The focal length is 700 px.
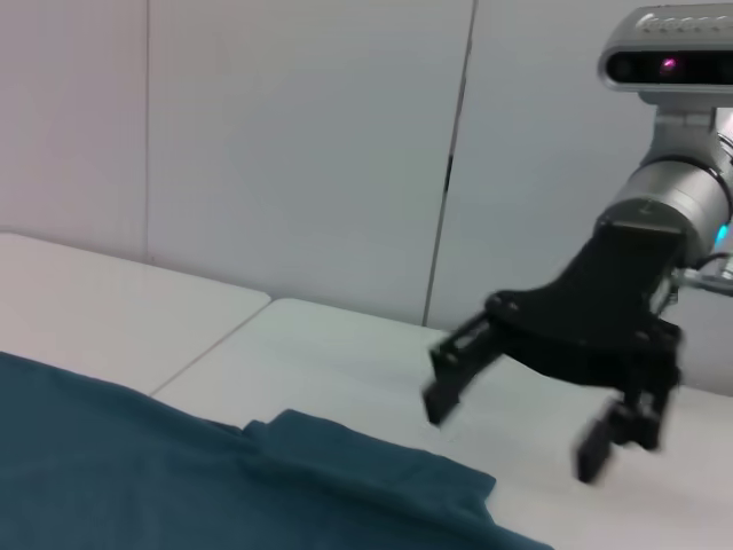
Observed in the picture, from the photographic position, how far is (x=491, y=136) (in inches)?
29.67

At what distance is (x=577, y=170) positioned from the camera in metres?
0.741

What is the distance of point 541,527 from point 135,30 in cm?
69.7

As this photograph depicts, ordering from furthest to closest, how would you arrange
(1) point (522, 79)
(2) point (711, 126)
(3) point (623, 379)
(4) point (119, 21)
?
1. (4) point (119, 21)
2. (1) point (522, 79)
3. (2) point (711, 126)
4. (3) point (623, 379)

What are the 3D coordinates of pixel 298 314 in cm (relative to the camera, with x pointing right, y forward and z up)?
(-7.2, 82.1, -4.1)

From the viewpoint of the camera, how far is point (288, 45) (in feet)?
2.578

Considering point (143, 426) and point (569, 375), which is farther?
point (143, 426)

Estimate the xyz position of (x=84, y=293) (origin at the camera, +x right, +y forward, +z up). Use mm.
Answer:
(-314, 803, -17)

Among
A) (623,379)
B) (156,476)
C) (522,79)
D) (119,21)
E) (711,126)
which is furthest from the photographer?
(119,21)

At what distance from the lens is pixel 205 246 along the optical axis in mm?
895

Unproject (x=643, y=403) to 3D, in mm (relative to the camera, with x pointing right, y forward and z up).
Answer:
(133, 331, -59)

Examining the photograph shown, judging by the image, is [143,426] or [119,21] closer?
[143,426]

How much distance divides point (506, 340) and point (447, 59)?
1.501 feet

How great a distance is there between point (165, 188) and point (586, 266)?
630mm

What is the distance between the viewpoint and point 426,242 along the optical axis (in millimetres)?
811

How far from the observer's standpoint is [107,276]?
86.2 cm

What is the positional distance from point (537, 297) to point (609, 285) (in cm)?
3.7

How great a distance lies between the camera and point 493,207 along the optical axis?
777mm

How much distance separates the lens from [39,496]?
468mm

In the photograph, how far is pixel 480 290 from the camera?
31.96 inches

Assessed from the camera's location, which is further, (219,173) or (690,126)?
(219,173)

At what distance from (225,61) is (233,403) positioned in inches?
16.38

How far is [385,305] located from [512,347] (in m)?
0.484
